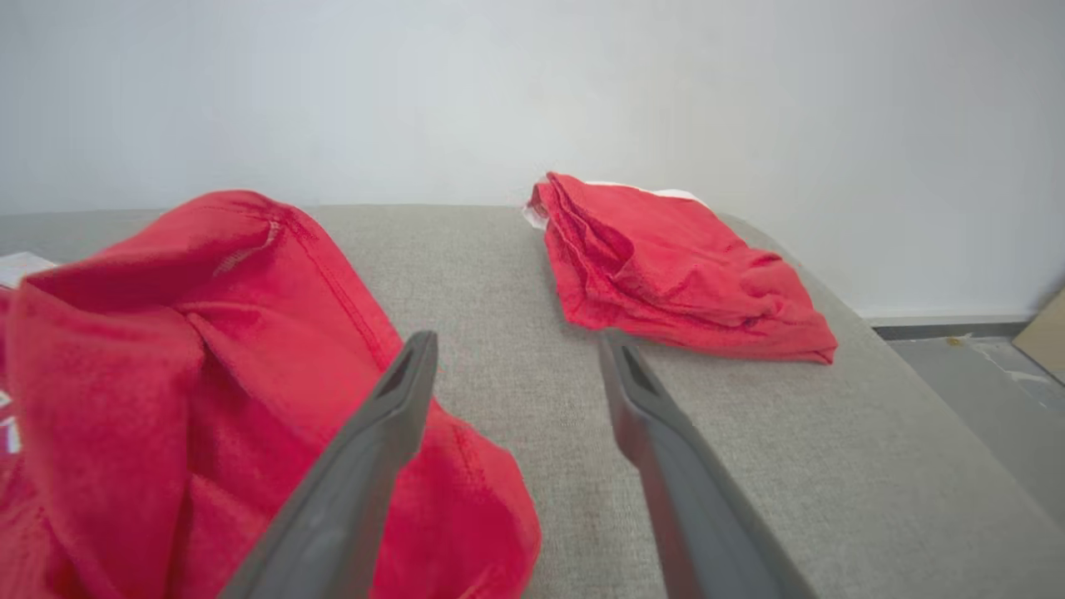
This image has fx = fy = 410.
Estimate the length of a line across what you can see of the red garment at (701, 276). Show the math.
True size: about 15.9 cm
Edges: (545, 244), (809, 299)
Size in pixels = sqrt((809 - 545)^2 + (299 - 244)^2) = 270 px
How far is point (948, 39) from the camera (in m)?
0.456
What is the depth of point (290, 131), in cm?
45.6
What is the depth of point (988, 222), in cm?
62.4
